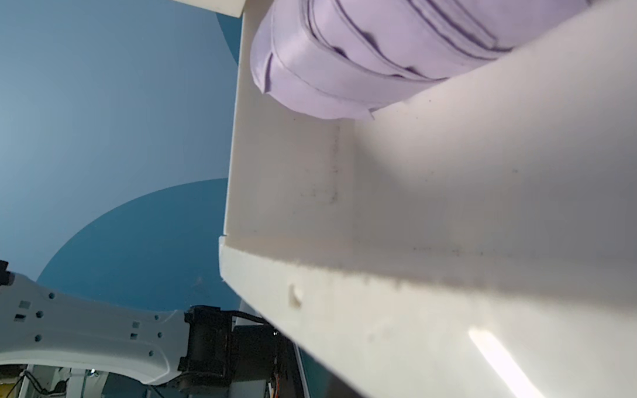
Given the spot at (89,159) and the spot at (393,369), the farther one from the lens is the spot at (89,159).
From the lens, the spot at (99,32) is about 0.628 metres away.
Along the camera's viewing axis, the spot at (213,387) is 0.555 metres out.
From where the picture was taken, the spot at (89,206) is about 0.749 metres away.
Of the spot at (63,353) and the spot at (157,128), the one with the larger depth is the spot at (157,128).
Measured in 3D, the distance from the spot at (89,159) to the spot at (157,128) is 0.121 metres.
